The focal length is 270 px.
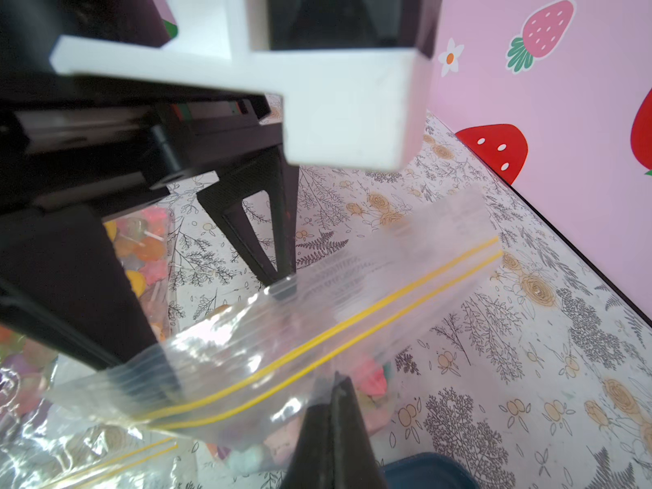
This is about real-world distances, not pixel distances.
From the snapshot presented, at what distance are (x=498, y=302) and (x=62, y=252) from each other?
34.0 centimetres

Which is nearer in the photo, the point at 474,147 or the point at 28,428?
the point at 28,428

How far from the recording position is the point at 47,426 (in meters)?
0.161

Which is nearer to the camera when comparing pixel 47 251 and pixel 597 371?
pixel 47 251

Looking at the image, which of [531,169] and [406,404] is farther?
[531,169]

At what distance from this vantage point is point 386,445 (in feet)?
0.635

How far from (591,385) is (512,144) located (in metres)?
0.368

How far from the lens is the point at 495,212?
15.50 inches

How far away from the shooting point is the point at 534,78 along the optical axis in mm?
422

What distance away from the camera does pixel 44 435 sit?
15.9cm

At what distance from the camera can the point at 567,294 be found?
31.9 centimetres

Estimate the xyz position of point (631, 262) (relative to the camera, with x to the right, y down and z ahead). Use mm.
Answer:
(399, 22, 350)

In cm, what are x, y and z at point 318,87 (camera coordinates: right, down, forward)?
(-0.1, -2.6, 4.9)

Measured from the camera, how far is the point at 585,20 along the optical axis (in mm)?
357

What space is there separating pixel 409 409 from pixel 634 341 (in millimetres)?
284

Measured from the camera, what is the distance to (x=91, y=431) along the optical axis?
0.164 metres

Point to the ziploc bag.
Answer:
(326, 322)

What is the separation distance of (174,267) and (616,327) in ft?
1.532
